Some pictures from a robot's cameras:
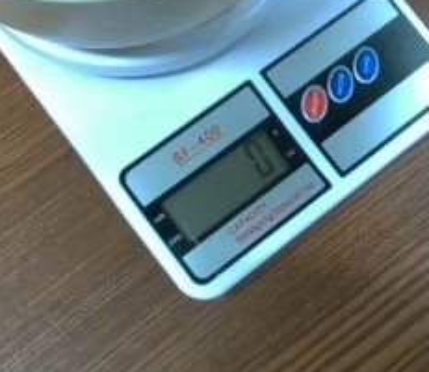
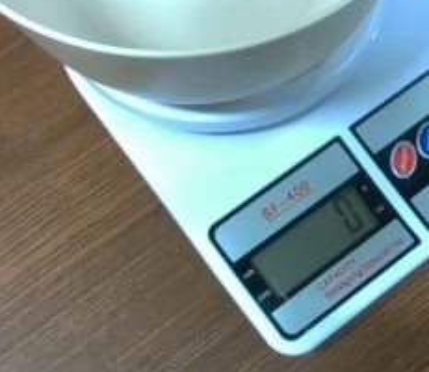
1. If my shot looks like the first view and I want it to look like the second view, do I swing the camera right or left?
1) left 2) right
1
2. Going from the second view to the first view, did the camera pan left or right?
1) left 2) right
2
